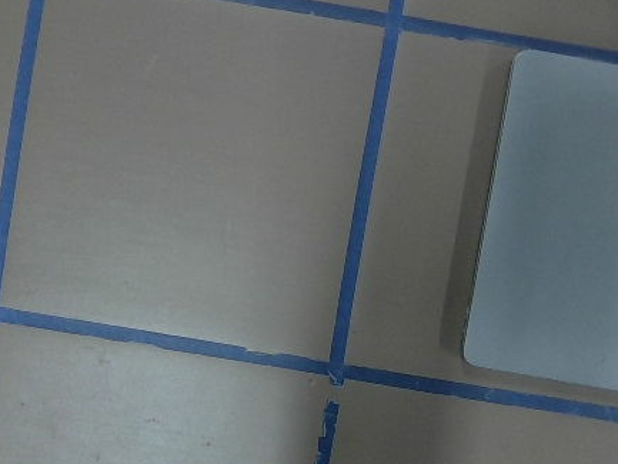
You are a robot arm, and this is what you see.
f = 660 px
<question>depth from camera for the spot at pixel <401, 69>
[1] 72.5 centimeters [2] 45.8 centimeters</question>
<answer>2</answer>
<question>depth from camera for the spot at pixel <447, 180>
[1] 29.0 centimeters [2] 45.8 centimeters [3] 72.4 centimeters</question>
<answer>2</answer>
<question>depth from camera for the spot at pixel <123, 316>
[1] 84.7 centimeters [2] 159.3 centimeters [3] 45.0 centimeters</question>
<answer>3</answer>
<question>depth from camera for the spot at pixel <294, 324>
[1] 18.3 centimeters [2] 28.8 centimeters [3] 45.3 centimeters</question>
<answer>3</answer>
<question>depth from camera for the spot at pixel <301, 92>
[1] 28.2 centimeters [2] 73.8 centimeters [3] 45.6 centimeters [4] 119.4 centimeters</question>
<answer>3</answer>
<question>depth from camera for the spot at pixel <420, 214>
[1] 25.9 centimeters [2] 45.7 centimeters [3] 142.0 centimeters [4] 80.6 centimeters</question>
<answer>2</answer>
